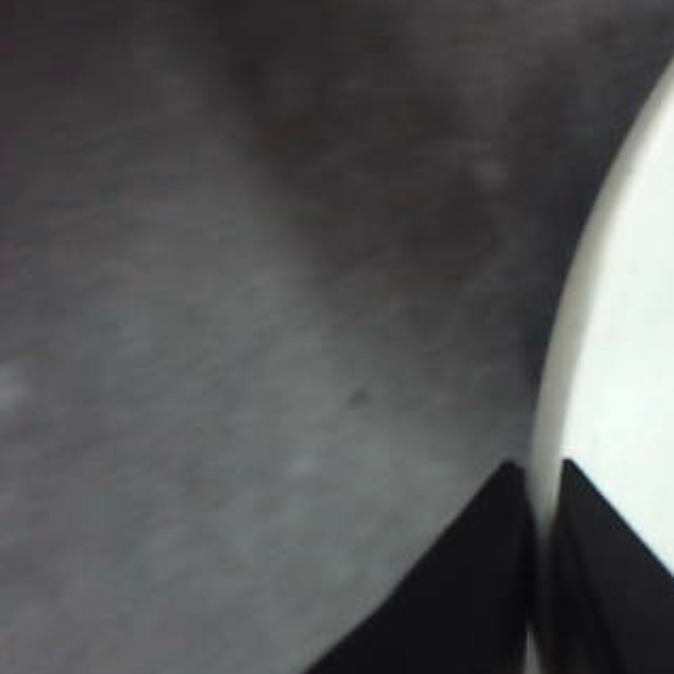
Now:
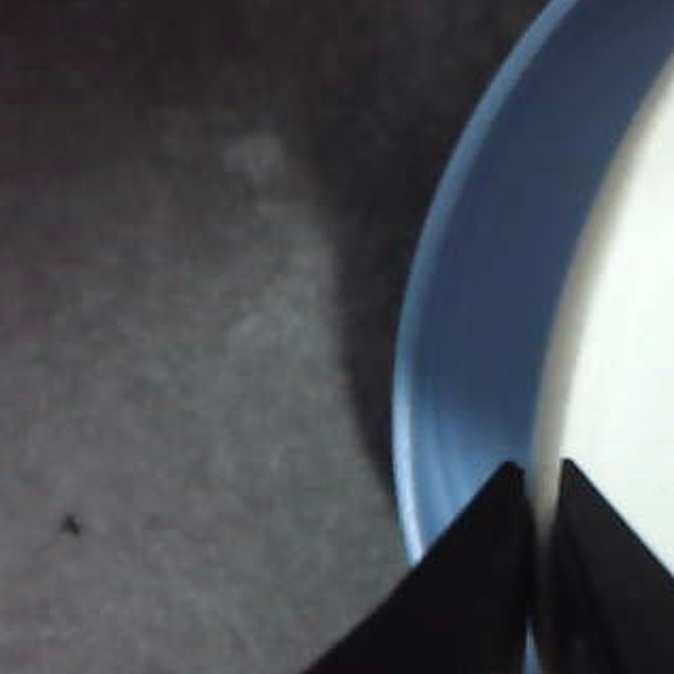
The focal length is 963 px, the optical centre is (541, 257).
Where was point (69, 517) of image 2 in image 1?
[363, 390]
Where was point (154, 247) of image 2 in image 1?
[429, 222]
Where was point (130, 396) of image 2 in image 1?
[406, 315]
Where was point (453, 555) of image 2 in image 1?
on the gripper
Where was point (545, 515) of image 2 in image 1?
on the gripper
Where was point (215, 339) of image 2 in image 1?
[456, 286]
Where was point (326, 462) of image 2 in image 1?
[510, 382]
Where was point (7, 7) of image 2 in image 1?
[373, 71]
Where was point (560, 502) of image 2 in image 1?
on the gripper
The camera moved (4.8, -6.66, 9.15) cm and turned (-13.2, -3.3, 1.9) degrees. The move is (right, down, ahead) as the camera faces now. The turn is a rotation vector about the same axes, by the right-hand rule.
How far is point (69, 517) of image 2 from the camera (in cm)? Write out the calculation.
Same point in image 1: (363, 390)
Lens distortion: small
With the camera's turn undone = (363, 390) rotated by (13.2, 3.3, -1.9) degrees = (422, 172)
Disparity in x = 422 - 69 = 353 px
Pixels from centre = 422 - 541 = -119 px
Depth = (focal length × move right - pixels from centre × move ahead) / disparity = (963 × 4.8 - (-119) × 9.15) / 353 = (4622.4 - (-1088.85)) / 353 = 5711.25 / 353 = 16.2 cm
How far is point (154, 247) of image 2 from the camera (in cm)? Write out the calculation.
Same point in image 1: (429, 222)
Lens distortion: small
With the camera's turn undone = (429, 222) rotated by (13.2, 3.3, -1.9) degrees = (477, -2)
Disparity in x = 477 - 154 = 323 px
Pixels from centre = 477 - 541 = -64 px
Depth = (focal length × move right - pixels from centre × move ahead) / disparity = (963 × 4.8 - (-64) × 9.15) / 323 = (4622.4 - (-585.6)) / 323 = 5208 / 323 = 16.1 cm
